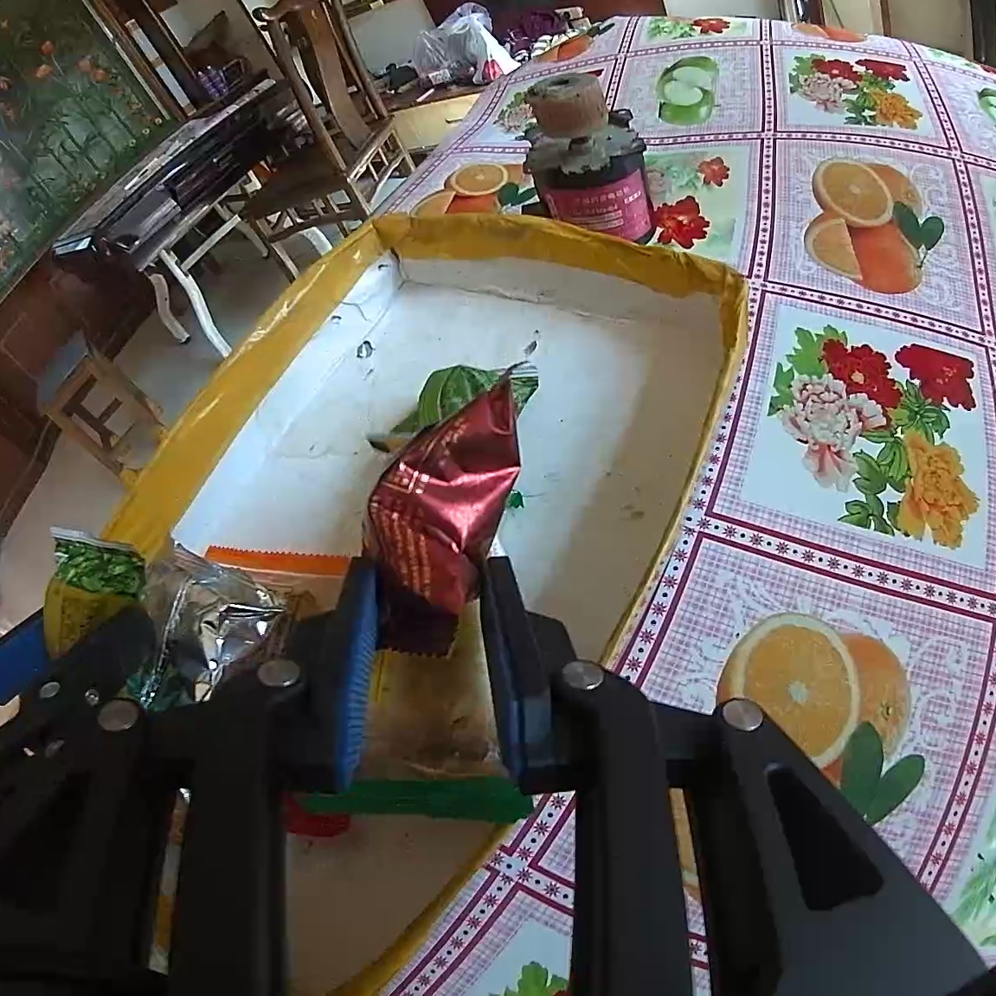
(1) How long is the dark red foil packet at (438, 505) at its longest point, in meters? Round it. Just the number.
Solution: 0.06
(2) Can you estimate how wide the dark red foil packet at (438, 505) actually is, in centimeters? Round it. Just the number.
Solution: 3
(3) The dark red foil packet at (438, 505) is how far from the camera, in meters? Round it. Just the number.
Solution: 0.11
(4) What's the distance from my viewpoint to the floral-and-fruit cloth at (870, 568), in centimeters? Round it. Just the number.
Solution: 12
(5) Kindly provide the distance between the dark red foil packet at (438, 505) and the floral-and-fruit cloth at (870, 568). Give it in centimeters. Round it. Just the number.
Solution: 14
